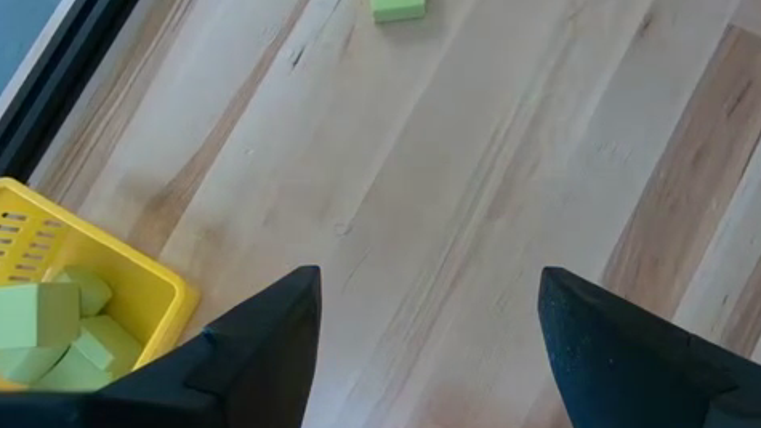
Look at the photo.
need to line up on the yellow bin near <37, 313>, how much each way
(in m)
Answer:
Along its own axes, the gripper should go toward the yellow bin near <37, 313> by 0.174 m to the left and 0.073 m down.
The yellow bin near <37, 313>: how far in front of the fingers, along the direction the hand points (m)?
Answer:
The along-axis distance from the fingertips to the yellow bin near <37, 313> works out to 0.109 m.
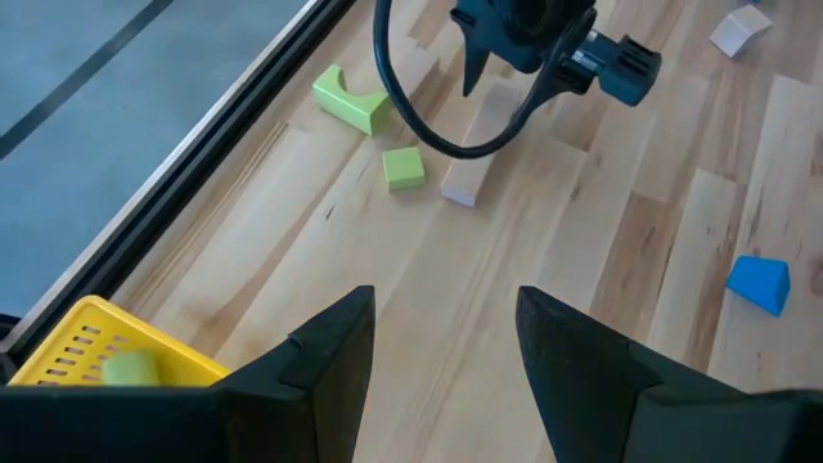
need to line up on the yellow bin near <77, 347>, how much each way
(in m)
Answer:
Along its own axes, the gripper should go toward the yellow bin near <77, 347> by 0.218 m to the left and 0.096 m down.
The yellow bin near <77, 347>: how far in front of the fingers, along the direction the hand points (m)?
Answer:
The along-axis distance from the fingertips to the yellow bin near <77, 347> works out to 0.117 m.
